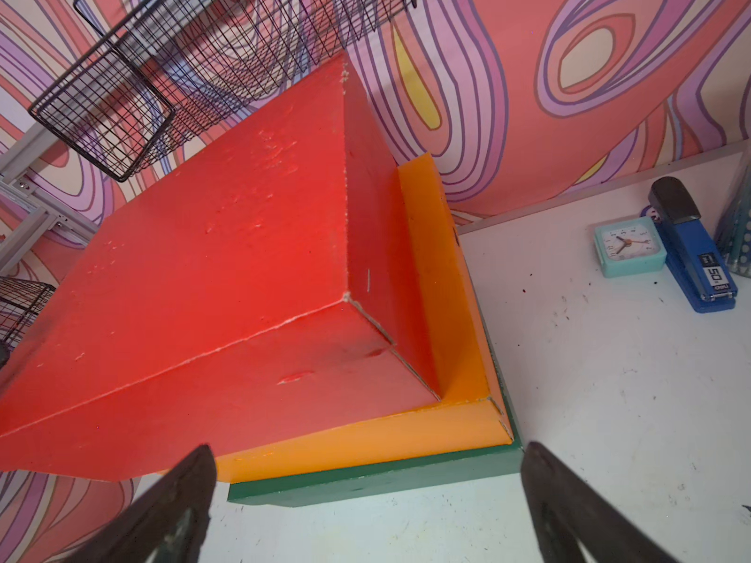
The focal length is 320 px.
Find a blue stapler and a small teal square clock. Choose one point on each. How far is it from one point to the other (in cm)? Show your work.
Blue stapler: at (703, 278), depth ≈ 34.2 cm
Small teal square clock: at (628, 241), depth ≈ 40.8 cm
Gap across the image ≈ 5.3 cm
Depth gap = 40.8 - 34.2 = 6.6 cm
Total distance = √(gap across the image² + depth gap²) = √(5.3² + 6.6²) = 8.5 cm
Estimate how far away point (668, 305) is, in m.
0.374
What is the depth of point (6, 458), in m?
0.227
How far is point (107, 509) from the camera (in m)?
0.630
